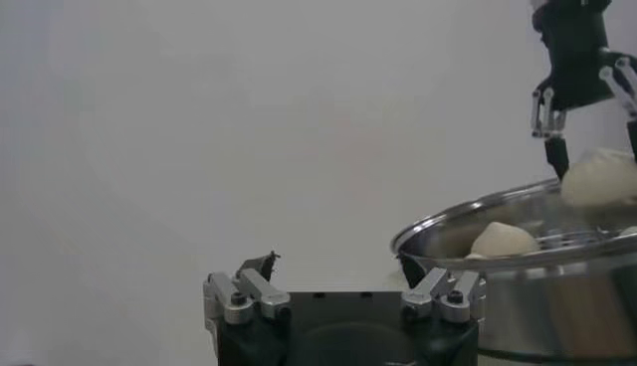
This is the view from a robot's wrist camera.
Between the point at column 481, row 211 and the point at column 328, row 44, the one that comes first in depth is the point at column 481, row 211.
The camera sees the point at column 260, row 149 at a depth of 66.0 cm.
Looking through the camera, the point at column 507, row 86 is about 70.0 cm away.
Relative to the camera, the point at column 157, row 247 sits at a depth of 63.7 cm.
